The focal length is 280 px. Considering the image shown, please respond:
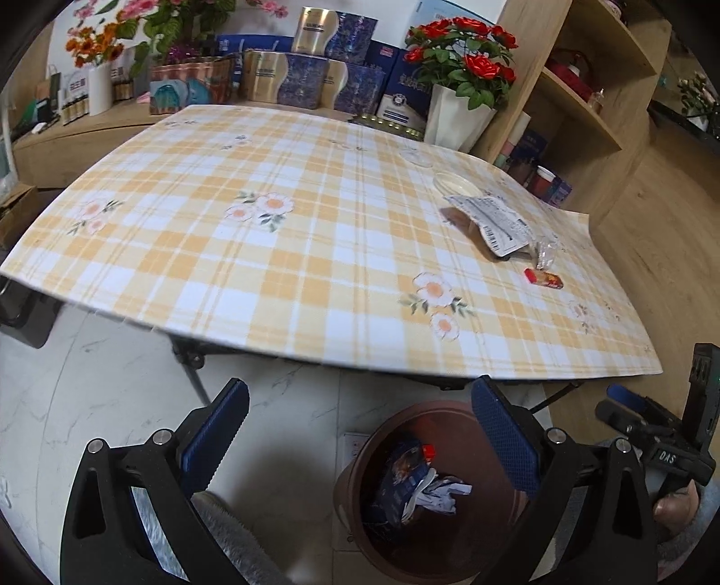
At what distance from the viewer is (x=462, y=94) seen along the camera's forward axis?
444 millimetres

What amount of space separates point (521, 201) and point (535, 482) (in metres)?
0.663

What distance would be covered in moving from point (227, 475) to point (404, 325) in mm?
542

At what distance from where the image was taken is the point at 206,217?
21.5 cm

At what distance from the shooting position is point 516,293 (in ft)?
0.916

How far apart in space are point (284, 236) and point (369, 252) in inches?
2.98

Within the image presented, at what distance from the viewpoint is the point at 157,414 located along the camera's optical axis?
1.563 feet

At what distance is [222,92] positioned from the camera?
1.695 ft

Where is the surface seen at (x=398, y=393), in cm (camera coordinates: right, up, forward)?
(10.7, -25.3, 70.9)

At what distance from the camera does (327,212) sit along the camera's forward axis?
26.6 cm

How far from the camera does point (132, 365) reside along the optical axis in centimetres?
51.6

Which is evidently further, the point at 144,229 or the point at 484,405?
the point at 144,229

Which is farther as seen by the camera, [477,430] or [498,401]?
[477,430]

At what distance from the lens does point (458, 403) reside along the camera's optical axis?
35.2 centimetres

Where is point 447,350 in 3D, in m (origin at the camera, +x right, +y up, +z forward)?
(0.068, -0.039, 0.199)

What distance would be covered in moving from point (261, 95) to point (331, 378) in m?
0.822

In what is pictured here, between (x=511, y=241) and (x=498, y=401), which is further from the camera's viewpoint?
(x=511, y=241)
